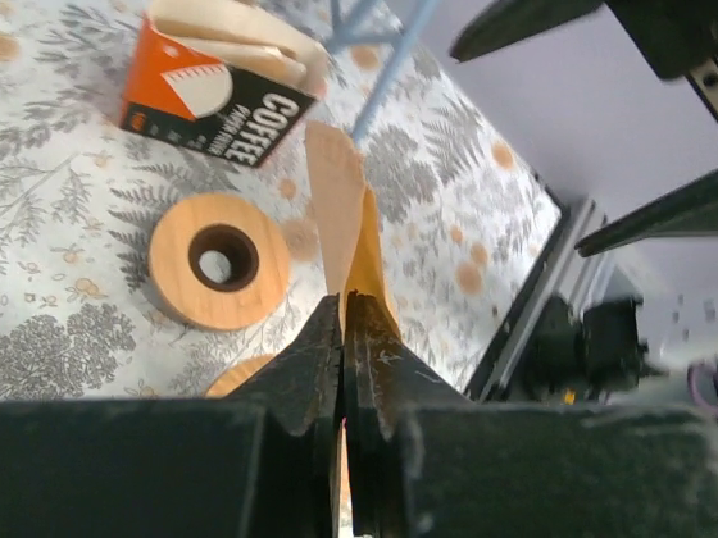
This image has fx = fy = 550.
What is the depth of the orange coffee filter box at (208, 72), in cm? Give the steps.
Physical span ≈ 13.6 cm
Opposite edges: (137, 50), (310, 105)
Span in the image = sqrt((310 - 137)^2 + (105 - 50)^2) = 182 px
Depth = focal length * physical span / span in the image = 550 * 13.6 / 182 = 41.1 cm
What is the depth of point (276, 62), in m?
0.45
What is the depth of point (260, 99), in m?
0.45
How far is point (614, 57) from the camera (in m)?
0.71
